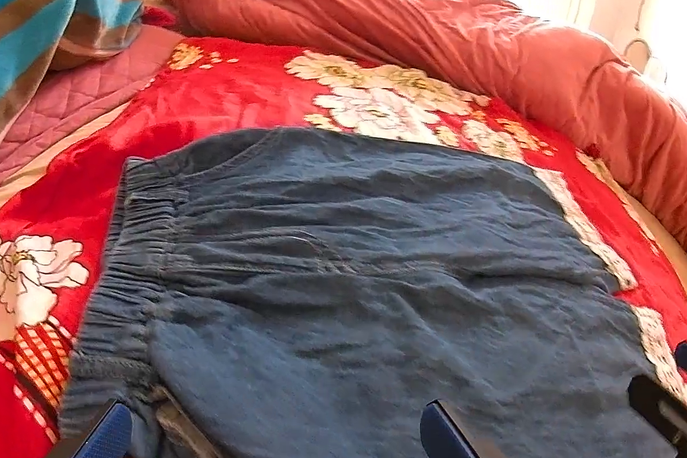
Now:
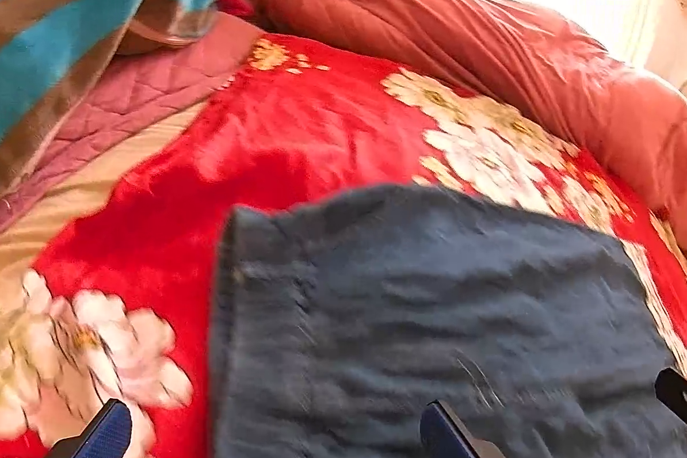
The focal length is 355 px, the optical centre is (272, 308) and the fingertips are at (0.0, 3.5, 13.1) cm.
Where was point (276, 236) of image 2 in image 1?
[154, 172]
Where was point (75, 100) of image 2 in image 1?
[20, 106]
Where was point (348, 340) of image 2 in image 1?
[203, 229]
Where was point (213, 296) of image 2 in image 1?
[110, 220]
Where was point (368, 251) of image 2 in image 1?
[232, 175]
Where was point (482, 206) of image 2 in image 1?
[354, 140]
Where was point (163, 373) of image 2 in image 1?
[71, 270]
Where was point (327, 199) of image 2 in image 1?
[195, 142]
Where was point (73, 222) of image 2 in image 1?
[19, 193]
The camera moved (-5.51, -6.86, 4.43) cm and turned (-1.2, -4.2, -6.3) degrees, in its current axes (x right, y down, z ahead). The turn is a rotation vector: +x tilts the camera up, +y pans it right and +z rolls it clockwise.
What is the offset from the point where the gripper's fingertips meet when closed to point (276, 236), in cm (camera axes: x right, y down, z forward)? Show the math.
In image 1: (154, 172)
Lens distortion: too large to triangulate
Depth by eye ≈ 18.5 cm
Right of the camera = (x - centre x) × depth / focal length = (276 - 272) × 18.5 / 355 = 0.2 cm
Down from the camera = (y - centre y) × depth / focal length = (236 - 308) × 18.5 / 355 = -3.8 cm
From the fingertips = (right, down, depth) - fingertips = (0.2, -3.8, 18.5) - (0.0, 3.5, 13.1) = (0.2, -7.3, 5.4) cm
Between the fingers? no
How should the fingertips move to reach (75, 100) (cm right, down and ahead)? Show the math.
In image 1: (20, 106)
Lens distortion: too large to triangulate
Depth by eye ≈ 21.5 cm
Right of the camera ≈ -15.7 cm
Down from the camera ≈ -16.5 cm
From the fingertips = (right, down, depth) - fingertips = (-15.7, -16.5, 21.5) - (0.0, 3.5, 13.1) = (-15.7, -20.0, 8.4) cm
Between the fingers? no
